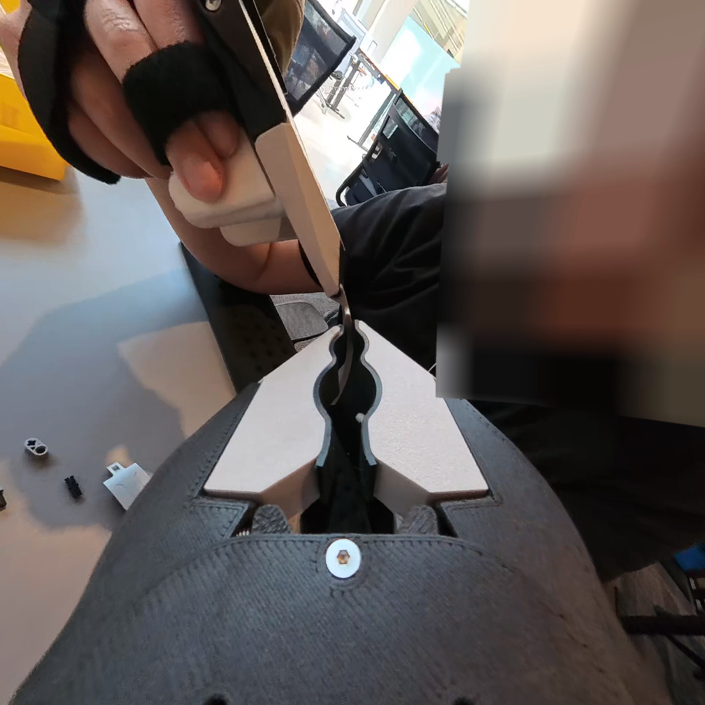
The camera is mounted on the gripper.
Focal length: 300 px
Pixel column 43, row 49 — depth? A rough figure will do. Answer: 0.10 m
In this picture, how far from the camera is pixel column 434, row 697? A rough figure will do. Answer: 0.04 m
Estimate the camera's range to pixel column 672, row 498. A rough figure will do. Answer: 0.22 m
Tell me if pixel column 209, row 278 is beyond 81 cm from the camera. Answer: no
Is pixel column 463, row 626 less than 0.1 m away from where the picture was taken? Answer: yes
